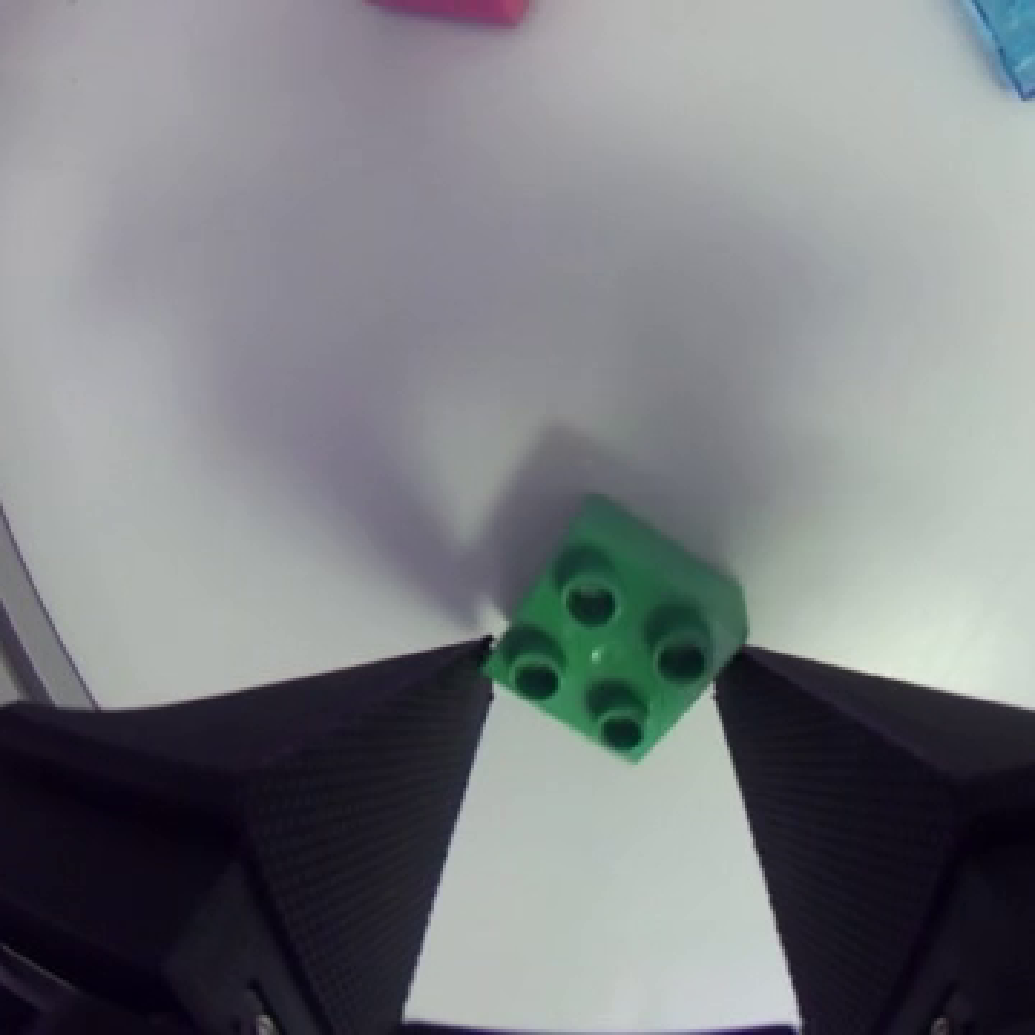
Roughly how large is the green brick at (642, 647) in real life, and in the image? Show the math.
Real size ≈ 3.5 cm
Edges: (537, 582), (705, 687)
Apparent size = √((705 - 537)² + (687 - 582)²) = 198 px
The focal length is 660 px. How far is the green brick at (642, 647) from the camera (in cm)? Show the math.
Distance from the camera = focal length · real size / apparent size = 660 · 3.5 / 198 = 11.7 cm
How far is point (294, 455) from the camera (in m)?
0.118
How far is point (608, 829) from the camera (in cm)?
13.1
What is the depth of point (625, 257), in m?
0.103
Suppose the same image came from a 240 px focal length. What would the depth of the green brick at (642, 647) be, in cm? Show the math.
Distance from the camera = focal length · real size / apparent size = 240 · 3.5 / 198 = 4.2 cm
